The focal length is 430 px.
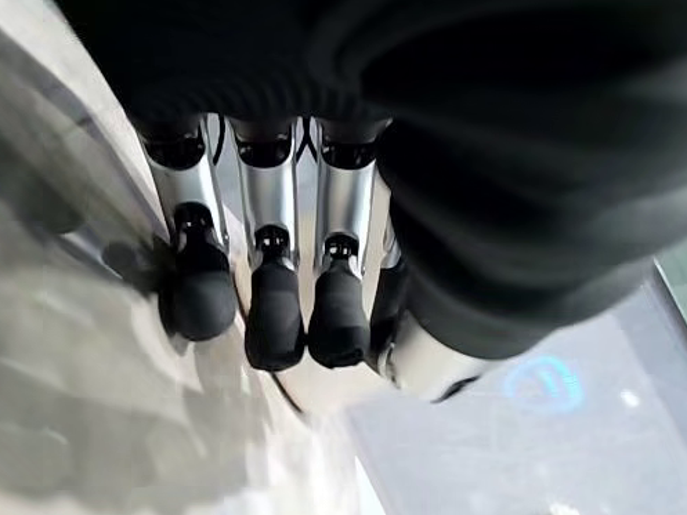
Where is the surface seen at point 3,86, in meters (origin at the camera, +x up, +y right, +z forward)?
(0.039, -0.079, 0.101)

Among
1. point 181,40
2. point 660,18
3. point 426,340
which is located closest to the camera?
point 660,18

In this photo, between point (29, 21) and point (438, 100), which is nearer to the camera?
point (438, 100)

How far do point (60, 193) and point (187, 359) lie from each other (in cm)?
5.7

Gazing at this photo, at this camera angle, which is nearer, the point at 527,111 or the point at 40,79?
the point at 527,111

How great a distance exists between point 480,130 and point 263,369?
97 millimetres

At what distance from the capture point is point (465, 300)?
7.2 cm

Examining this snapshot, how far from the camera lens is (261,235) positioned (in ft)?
0.489

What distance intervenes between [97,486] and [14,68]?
4.08 inches

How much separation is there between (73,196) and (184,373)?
0.182ft

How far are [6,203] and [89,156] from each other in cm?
4.8

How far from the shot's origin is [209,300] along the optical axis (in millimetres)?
118

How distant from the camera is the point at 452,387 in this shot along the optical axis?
0.106 meters

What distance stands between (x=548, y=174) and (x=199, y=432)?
0.108m

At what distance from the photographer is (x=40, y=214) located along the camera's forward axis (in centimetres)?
9.1

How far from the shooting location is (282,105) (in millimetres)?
76

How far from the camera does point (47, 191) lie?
3.85 inches

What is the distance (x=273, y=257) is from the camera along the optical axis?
14.7 centimetres

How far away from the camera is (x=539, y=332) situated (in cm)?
7.5

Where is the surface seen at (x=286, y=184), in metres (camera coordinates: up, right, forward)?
(0.023, -0.018, 0.141)

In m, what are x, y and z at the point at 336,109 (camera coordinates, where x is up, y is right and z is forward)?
(0.024, -0.001, 0.076)

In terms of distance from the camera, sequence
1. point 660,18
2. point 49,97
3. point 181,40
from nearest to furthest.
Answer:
1. point 660,18
2. point 181,40
3. point 49,97

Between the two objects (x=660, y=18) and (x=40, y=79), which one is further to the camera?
(x=40, y=79)
